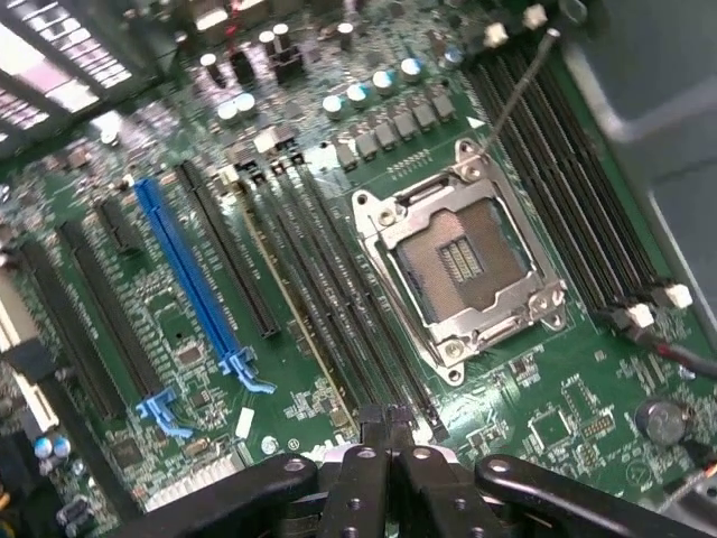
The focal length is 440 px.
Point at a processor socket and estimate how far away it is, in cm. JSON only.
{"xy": [454, 249], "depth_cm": 21.0}
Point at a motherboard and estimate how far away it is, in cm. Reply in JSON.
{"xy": [277, 246], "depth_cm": 20.9}
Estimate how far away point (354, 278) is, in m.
0.207
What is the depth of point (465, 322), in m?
0.205
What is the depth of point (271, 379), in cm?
20.9
